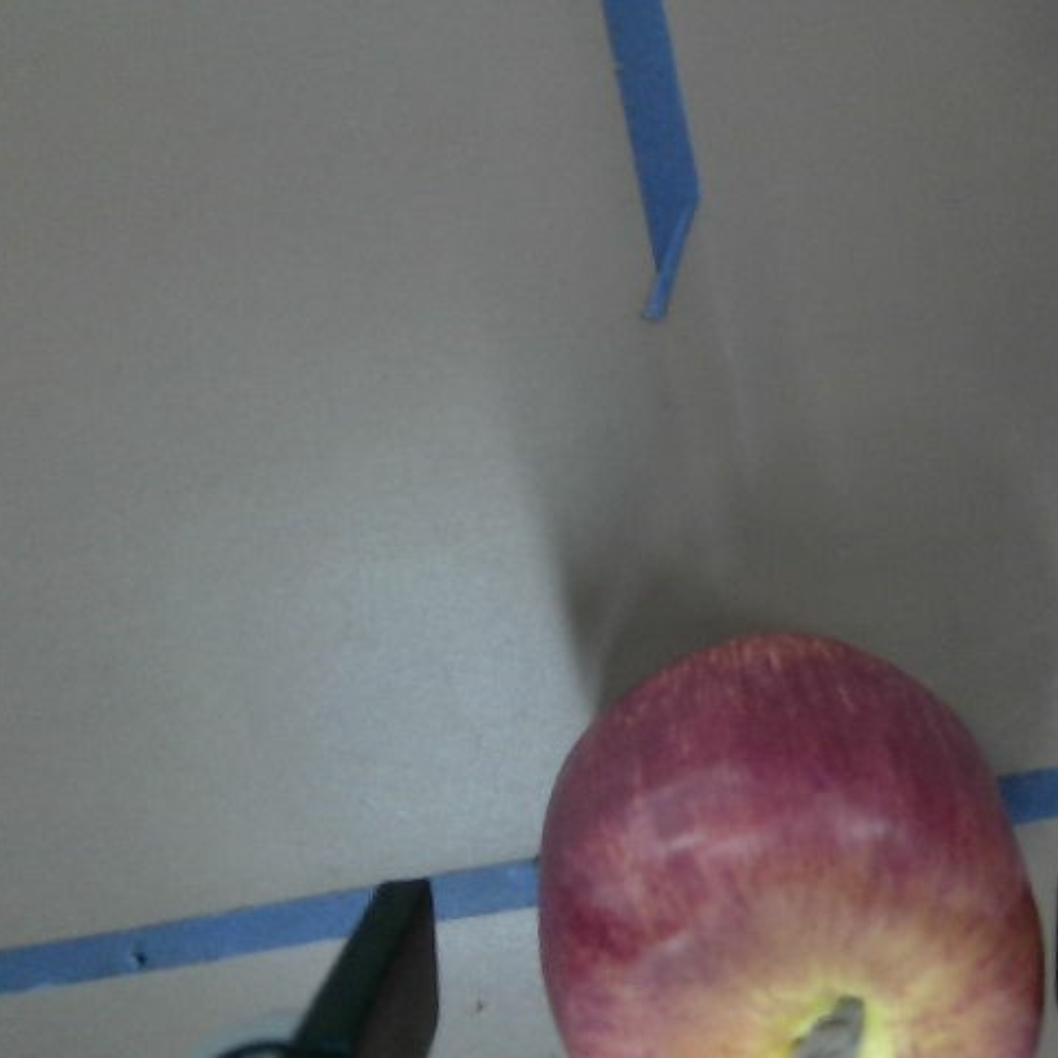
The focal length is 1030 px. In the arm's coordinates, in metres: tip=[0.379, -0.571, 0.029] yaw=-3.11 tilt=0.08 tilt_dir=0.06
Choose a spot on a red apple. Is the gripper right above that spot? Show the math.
Red apple: at (783, 876)
Spot straight below the gripper: (738, 898)
Gap right in the image ≈ 0.007 m
Gap up in the image ≈ 0.018 m
Image right, in the arm's axes = (cos(yaw), sin(yaw)) = (cos(-3.11), sin(-3.11)) = (-1.000, -0.032)
Image up, in the arm's axes = (-sin(yaw), cos(yaw)) = (0.032, -1.000)
Move = gap right · image right + gap up · image up = 0.007 · (-1.000, -0.032) + 0.018 · (0.032, -1.000) = (-0.006, -0.018) m
Goal = tip + move = (0.379, -0.571) + (-0.006, -0.018) = (0.373, -0.589) m
Distance to move = √((-0.006)² + (-0.018)²) = 0.019 m
Lined up (within 0.02 m)? 0.019 < 0.02, so yes
